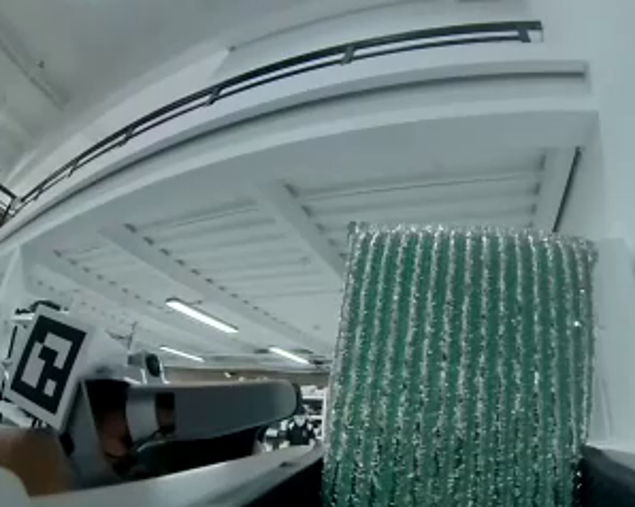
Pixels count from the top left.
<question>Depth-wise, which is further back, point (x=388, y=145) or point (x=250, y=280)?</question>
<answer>Comparing how far point (x=388, y=145) and point (x=250, y=280) are from the camera, the farther is point (x=250, y=280).</answer>
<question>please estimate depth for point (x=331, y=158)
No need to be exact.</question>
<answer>In camera coordinates, point (x=331, y=158) has a depth of 1.8 metres.</answer>
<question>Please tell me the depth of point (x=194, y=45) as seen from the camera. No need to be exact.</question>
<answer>Along the camera's viewing axis, point (x=194, y=45) is 4.1 metres out.</answer>
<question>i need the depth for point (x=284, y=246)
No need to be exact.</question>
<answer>Point (x=284, y=246) sits 3.1 metres from the camera.</answer>
